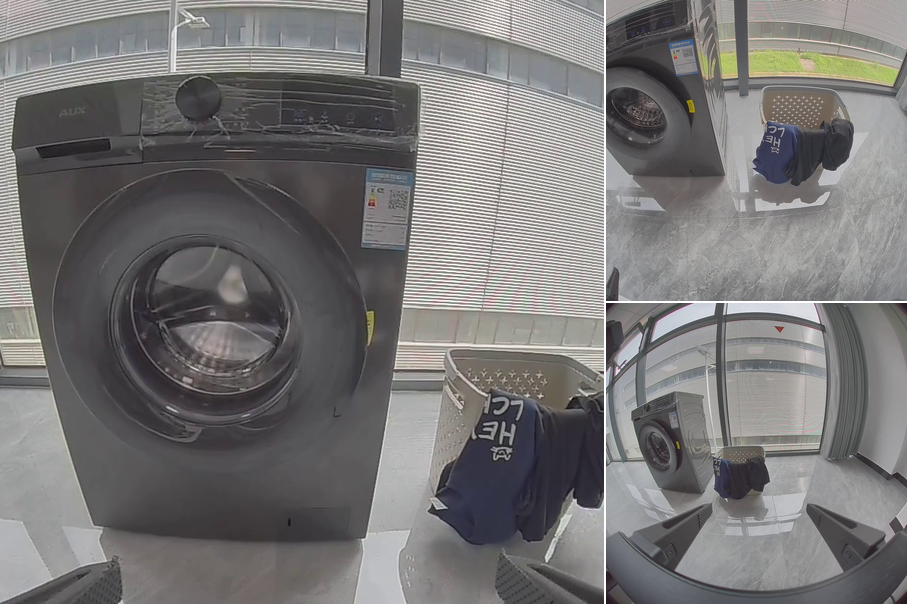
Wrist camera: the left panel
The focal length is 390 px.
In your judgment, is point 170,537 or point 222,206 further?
point 170,537

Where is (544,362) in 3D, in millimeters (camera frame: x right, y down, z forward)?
(619, 136, 902)

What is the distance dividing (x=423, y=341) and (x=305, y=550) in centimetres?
98.4

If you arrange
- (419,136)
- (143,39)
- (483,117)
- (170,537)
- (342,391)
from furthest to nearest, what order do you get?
(483,117)
(143,39)
(170,537)
(342,391)
(419,136)

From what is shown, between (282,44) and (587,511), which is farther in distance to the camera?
(282,44)

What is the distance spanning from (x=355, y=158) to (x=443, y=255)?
984mm

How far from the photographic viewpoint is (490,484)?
25.41 inches

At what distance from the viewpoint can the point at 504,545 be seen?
708 mm

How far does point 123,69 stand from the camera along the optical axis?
3.791 feet

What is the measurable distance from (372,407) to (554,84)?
1438 millimetres

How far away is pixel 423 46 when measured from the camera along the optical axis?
1.206m

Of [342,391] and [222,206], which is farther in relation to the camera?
[342,391]

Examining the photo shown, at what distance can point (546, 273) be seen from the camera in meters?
1.450

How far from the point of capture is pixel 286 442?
0.647m

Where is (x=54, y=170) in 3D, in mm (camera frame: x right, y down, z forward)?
(-360, -204, 519)

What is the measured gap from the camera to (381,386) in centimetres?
62.4

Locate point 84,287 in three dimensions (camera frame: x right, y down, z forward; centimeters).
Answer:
(-32.8, -3.1, 55.6)

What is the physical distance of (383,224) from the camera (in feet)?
1.824

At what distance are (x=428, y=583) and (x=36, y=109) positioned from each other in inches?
41.73

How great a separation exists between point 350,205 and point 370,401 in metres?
0.312

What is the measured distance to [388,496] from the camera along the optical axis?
2.879 feet

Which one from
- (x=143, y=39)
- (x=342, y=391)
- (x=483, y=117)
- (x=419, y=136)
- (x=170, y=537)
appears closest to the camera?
(x=419, y=136)

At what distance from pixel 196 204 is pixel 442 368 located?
1290mm
